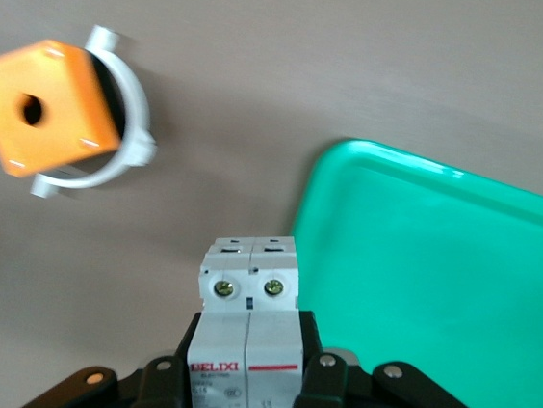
Prompt: distance camera the circuit breaker at (249,334)
Measure in centimeters. Format: JSON
Response: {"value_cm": 12.6}

Prompt: How much distance separates the camera from the orange box at (43,107) (centimeters)? Format: JSON
Response: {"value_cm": 26.1}

Prompt: Let me know the depth of the spot at pixel (62,74). Measure in centimeters. Format: JSON
Response: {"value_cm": 25.0}

Prompt: Out of the spot at pixel (219,48) and the spot at pixel (56,403), which one is the farther away? Format: JSON
Response: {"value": "spot at pixel (219,48)"}

Prompt: in the picture how much farther away the spot at pixel (59,261) is than the spot at pixel (300,382)
Measure in centimeters. Format: JSON
Response: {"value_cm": 23.7}

Prompt: I need to know if the spot at pixel (461,386) is closer than 21 cm to the camera. Format: JSON
Response: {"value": false}

